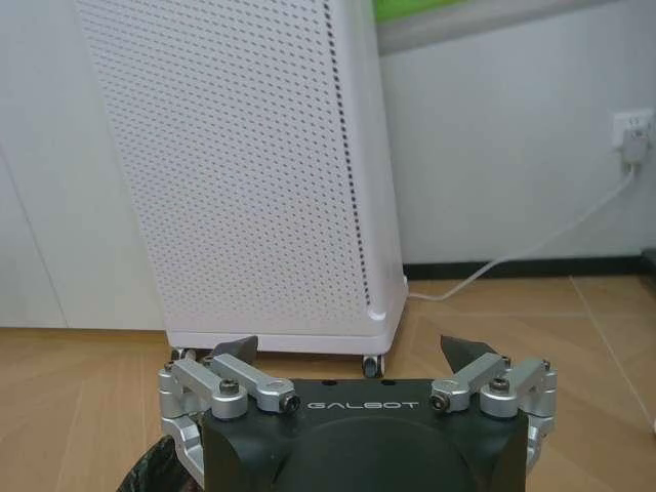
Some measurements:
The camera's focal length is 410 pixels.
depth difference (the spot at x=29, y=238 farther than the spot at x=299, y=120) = 0.370 meters.
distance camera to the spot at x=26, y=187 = 1.013 meters.
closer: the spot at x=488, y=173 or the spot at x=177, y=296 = The spot at x=177, y=296.
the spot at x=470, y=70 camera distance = 1.054 meters.
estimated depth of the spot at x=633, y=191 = 1.030 meters.
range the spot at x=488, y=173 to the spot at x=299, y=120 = 0.648 meters.
